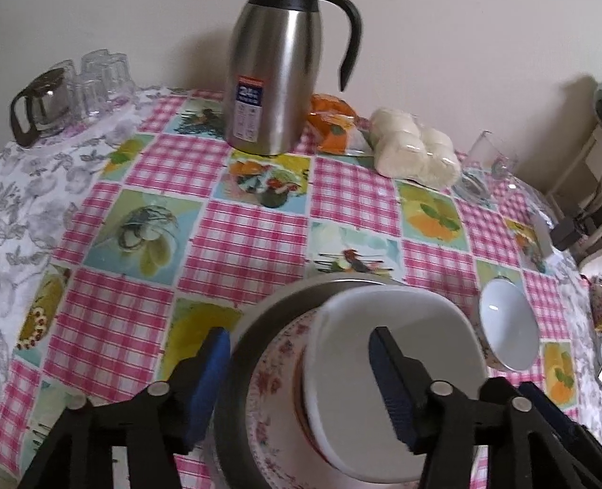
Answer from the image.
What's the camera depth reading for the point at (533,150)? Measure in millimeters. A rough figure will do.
534 mm

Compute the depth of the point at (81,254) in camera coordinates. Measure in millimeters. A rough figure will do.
258 mm

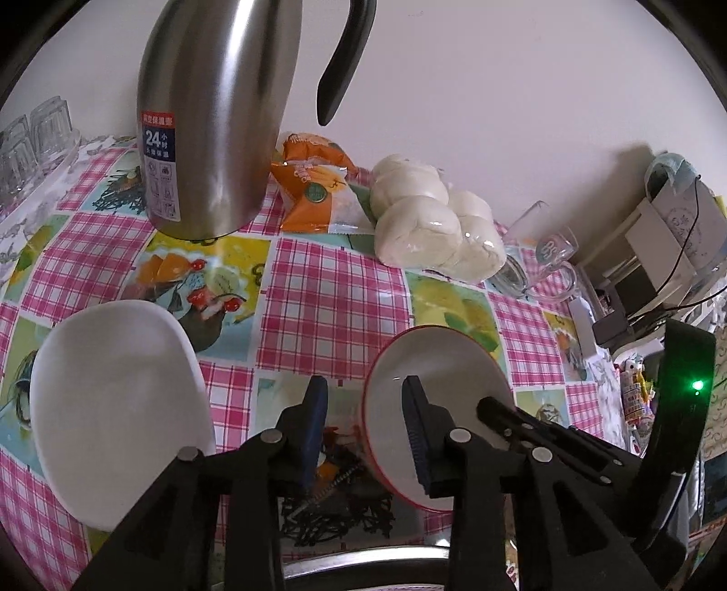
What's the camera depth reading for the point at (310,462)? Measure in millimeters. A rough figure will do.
75 mm

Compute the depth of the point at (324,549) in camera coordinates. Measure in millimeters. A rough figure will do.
130 mm

